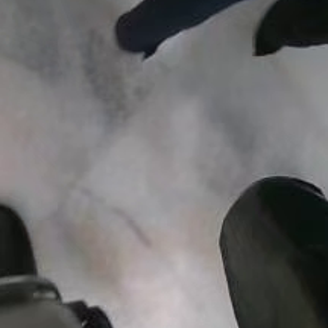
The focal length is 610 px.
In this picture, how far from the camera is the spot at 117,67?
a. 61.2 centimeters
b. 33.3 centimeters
a
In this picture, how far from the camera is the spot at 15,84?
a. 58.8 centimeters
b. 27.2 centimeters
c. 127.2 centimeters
a
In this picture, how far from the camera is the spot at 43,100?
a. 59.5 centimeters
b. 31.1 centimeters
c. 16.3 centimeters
a
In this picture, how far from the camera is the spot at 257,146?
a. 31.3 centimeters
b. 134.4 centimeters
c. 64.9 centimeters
c
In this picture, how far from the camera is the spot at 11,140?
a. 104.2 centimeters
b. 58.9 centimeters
b
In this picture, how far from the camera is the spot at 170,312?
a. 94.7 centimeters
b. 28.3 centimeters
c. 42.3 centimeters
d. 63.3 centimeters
d
